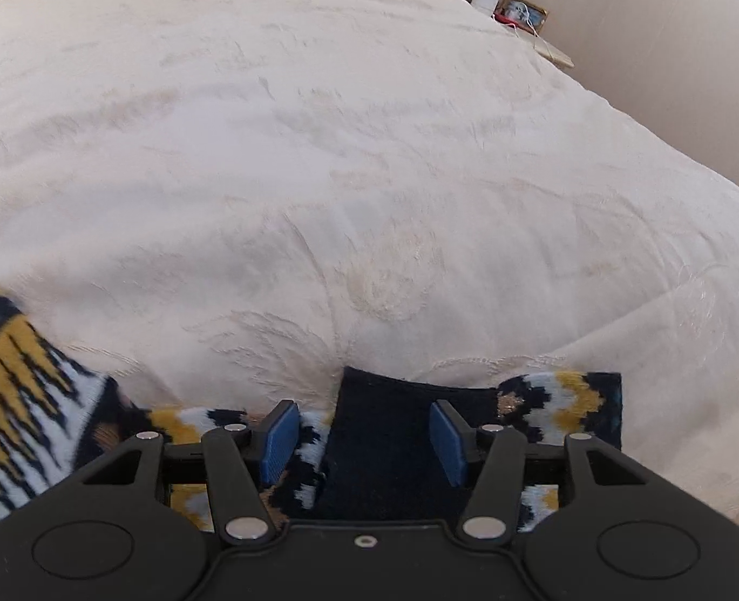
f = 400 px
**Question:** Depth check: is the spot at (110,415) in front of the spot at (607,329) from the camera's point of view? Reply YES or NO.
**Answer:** YES.

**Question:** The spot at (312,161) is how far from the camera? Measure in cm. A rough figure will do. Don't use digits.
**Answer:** Twenty-two centimetres.

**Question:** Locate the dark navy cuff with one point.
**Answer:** (379,439)

